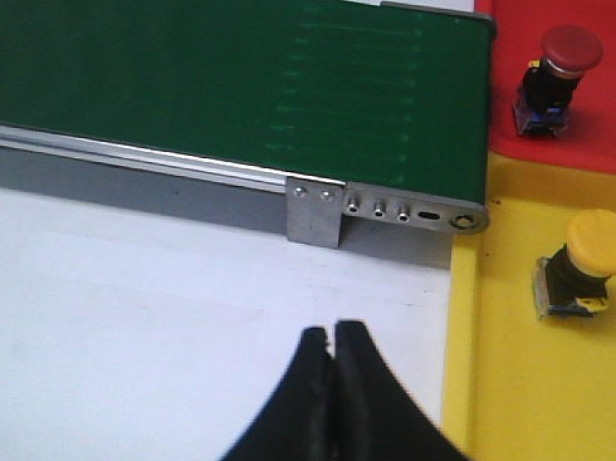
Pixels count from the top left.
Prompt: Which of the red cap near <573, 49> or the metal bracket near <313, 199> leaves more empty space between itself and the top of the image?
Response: the metal bracket

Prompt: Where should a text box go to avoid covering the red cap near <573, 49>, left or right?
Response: left

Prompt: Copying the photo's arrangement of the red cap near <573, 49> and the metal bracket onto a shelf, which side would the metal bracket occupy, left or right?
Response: left

